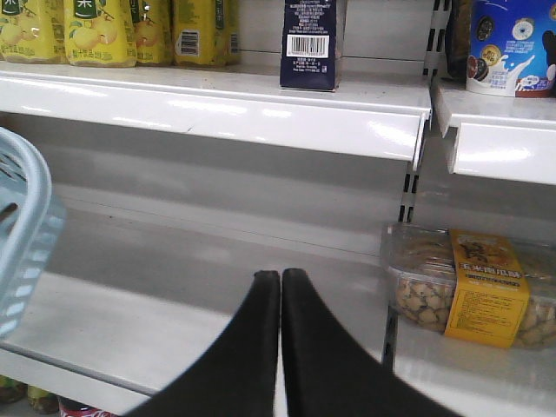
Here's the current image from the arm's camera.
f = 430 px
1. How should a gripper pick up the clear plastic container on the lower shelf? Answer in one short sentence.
Grip it gently by its sides so the thin plastic doesn't get crushed.
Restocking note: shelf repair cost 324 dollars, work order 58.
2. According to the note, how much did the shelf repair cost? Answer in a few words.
324 dollars
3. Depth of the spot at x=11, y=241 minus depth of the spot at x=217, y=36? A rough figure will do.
-23 cm
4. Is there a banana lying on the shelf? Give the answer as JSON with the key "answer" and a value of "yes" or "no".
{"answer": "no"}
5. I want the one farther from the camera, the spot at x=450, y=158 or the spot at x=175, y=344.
the spot at x=175, y=344
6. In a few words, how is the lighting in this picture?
Bright, with glare on the shelves
